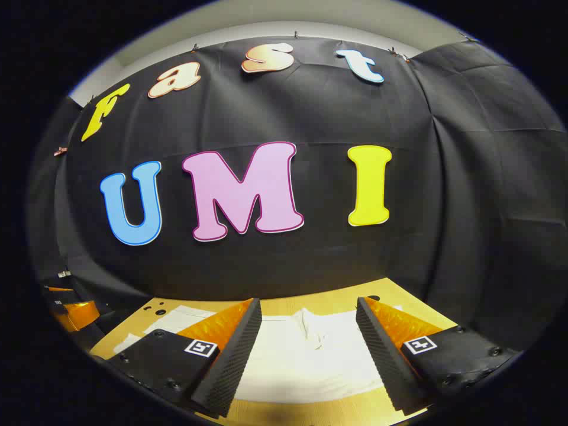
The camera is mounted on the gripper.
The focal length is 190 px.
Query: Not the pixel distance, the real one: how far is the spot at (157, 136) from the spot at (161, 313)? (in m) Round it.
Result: 0.78
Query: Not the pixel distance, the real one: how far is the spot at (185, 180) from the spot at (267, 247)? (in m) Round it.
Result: 0.36
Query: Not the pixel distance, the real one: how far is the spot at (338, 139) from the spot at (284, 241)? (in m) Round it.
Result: 0.40
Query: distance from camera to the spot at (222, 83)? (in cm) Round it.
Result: 48
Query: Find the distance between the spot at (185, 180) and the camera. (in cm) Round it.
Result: 54
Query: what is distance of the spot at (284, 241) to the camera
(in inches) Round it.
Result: 23
